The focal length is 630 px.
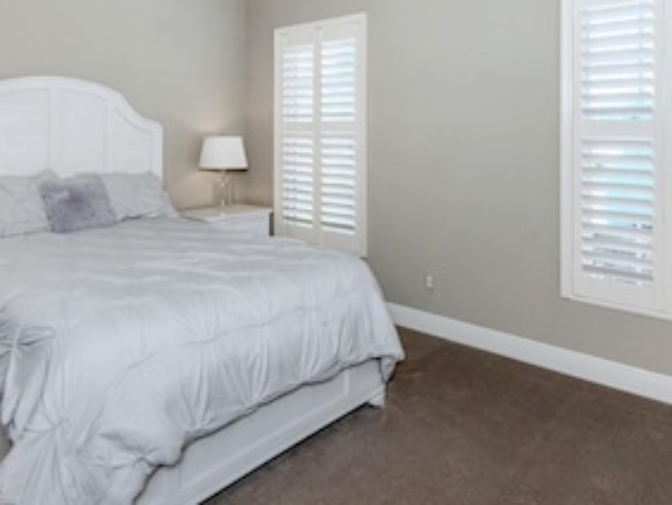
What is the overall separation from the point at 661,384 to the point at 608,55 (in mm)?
1692

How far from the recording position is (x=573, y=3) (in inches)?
133

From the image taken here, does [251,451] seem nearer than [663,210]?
Yes

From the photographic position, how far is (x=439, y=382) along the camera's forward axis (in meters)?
3.68

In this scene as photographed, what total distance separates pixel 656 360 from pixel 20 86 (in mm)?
3973

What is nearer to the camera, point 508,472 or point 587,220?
point 508,472

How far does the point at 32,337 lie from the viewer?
2.21m

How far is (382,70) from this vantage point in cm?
433

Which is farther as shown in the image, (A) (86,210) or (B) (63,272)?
(A) (86,210)

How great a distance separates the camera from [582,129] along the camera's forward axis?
3.48m

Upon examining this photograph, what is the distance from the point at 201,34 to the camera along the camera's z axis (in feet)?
16.0

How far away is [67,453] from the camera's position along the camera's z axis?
2.03m

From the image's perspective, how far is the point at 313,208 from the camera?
497cm

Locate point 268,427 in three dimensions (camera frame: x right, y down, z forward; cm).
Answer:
(-29, 68, 276)

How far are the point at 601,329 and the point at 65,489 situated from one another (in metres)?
2.78

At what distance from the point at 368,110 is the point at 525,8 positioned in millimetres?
1318

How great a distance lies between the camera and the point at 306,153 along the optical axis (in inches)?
195

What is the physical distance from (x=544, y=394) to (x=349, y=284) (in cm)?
128

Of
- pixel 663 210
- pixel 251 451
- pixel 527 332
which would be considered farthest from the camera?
pixel 527 332

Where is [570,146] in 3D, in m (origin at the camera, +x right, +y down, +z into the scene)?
(1.29, -0.62, 3.54)

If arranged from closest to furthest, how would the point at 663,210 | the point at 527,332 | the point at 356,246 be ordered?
1. the point at 663,210
2. the point at 527,332
3. the point at 356,246

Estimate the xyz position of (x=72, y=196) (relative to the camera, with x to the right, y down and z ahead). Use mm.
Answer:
(-1625, -366, 3781)

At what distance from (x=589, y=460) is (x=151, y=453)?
1856 millimetres
